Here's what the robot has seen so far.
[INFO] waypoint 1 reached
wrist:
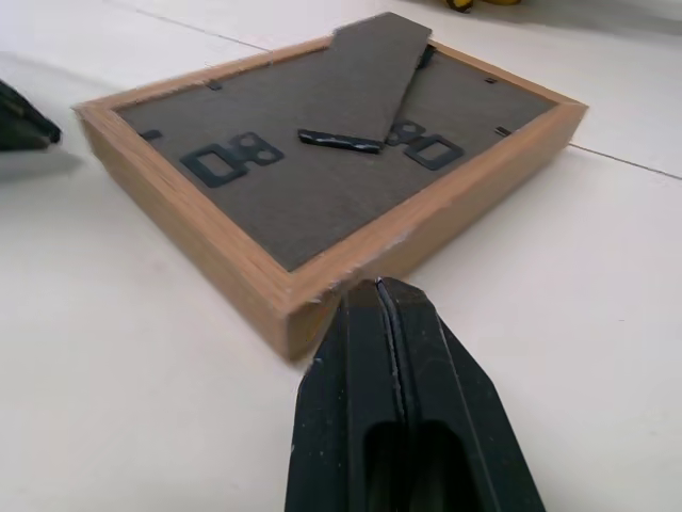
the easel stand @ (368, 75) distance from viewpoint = 6.7 inches
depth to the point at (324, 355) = 2.8 inches
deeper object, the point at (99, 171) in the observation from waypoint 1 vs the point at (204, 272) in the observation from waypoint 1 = The point at (99, 171) in the observation from waypoint 1
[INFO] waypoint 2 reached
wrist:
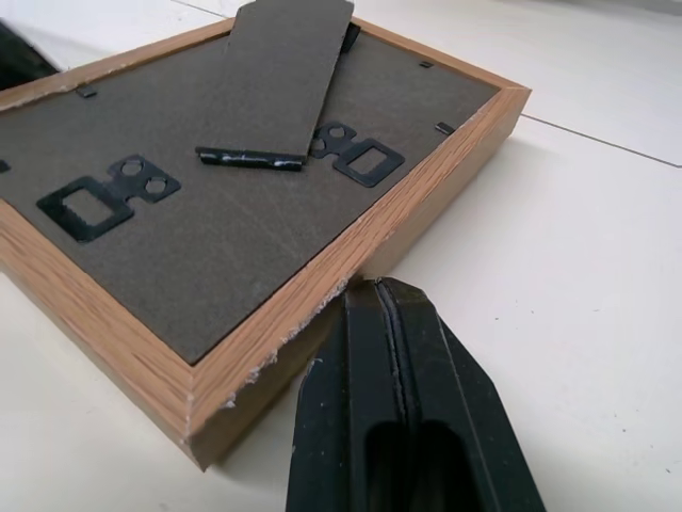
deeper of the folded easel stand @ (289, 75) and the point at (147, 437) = The folded easel stand @ (289, 75)
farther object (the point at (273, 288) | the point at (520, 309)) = The point at (520, 309)
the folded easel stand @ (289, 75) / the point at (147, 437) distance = 4.6 inches
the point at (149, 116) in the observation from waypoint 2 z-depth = 5.1 inches
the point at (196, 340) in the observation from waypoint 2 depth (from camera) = 3.0 inches
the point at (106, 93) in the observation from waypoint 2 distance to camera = 5.3 inches
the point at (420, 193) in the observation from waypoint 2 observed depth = 4.5 inches
